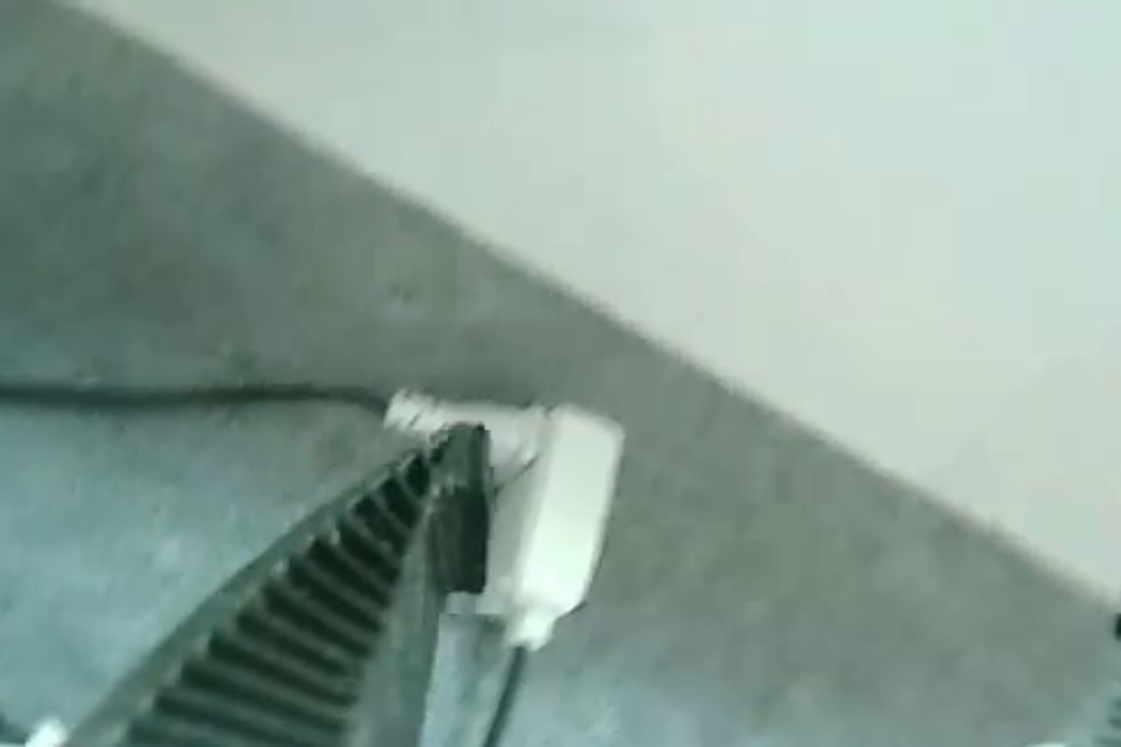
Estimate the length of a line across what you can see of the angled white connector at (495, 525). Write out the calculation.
Real size: about 4.9 cm
Opposite edges: (488, 616), (506, 407)
Size in pixels = sqrt((506 - 488)^2 + (616 - 407)^2) = 210 px
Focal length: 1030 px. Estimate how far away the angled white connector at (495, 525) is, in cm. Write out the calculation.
Depth = focal length * real size / size in pixels = 1030 * 4.9 / 210 = 24.0 cm
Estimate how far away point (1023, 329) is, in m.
0.270
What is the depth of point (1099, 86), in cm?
21.0
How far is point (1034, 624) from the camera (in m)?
0.342
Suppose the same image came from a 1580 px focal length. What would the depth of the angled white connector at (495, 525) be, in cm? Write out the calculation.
Depth = focal length * real size / size in pixels = 1580 * 4.9 / 210 = 36.9 cm
